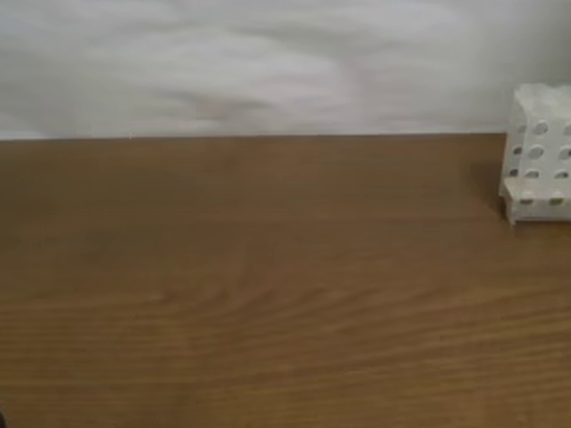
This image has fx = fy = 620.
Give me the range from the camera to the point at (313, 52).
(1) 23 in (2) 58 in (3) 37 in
1
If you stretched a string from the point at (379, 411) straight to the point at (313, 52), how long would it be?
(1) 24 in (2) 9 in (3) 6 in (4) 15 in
4
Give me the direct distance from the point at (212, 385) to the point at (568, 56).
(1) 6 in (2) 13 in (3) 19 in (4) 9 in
3
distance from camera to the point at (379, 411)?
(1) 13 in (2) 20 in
1
